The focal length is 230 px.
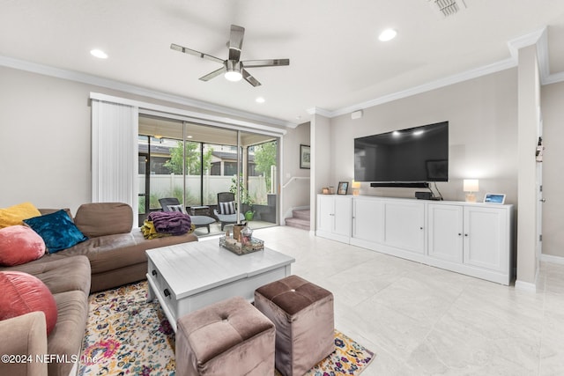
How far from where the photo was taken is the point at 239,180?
17.2 feet

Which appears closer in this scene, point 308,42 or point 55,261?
point 55,261

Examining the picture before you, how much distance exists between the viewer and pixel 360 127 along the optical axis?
14.9 feet

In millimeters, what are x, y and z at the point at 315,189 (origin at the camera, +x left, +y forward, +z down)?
(-696, 4844, 37)

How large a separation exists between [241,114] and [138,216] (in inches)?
111

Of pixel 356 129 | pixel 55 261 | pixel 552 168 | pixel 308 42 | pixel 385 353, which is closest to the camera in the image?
pixel 385 353

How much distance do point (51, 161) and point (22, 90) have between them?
37.4 inches

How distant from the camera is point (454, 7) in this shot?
2010 mm

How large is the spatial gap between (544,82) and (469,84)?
1.01 metres

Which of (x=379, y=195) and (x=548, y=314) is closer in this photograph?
(x=548, y=314)

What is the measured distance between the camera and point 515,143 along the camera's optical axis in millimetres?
2840

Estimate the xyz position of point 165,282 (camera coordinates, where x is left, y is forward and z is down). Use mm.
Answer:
(834, 1643, 673)

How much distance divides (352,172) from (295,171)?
1.74 m

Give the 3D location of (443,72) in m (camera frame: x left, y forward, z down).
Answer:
(-2.26, 3.21, -1.61)

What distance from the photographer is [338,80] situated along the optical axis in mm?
3484

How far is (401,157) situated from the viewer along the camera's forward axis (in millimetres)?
3678

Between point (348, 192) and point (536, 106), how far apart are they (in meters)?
2.83

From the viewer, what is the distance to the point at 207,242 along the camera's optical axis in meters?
2.47

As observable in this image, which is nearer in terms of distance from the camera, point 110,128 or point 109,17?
point 109,17

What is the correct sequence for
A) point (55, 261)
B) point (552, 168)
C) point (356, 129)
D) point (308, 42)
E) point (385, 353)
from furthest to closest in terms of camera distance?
point (356, 129)
point (552, 168)
point (308, 42)
point (55, 261)
point (385, 353)

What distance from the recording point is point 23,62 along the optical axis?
9.64 feet

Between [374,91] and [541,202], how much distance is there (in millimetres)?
2814

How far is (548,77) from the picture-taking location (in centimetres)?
314
